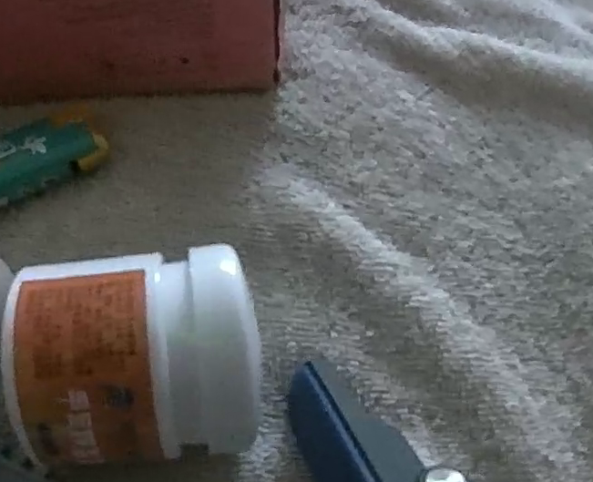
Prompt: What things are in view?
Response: White bottle, green and yellow object, reddish box-like object, blue and grey object, pale cloth.

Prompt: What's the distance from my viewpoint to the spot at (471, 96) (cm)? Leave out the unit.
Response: 17.6

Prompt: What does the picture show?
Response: A white bottle with an orange label lies on its side on a pale, rumpled towel-like cloth, with a green and yellow object, a reddish box-like object and a dark blue and grey object around it.

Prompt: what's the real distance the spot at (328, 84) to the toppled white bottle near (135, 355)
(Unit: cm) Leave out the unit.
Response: 11.9

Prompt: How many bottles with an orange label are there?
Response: There is one.

